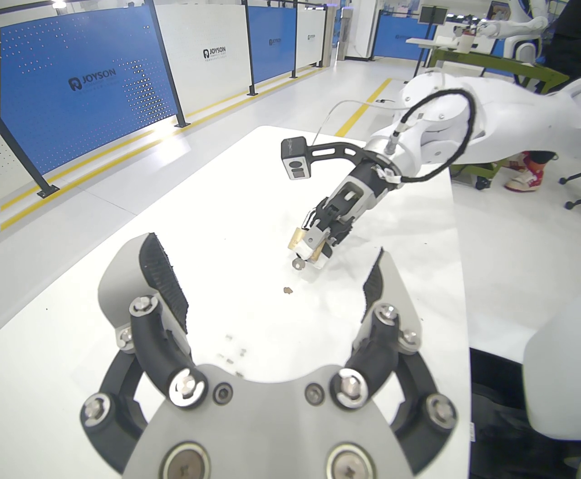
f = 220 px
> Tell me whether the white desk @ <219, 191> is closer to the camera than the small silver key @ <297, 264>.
No
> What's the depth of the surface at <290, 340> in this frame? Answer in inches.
About 10.7 inches
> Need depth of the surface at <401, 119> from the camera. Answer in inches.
About 8.6 inches
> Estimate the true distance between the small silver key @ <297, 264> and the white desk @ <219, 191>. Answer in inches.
About 11.3 inches
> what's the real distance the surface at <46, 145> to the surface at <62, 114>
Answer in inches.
About 10.6 inches
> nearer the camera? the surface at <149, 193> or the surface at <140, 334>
The surface at <140, 334>
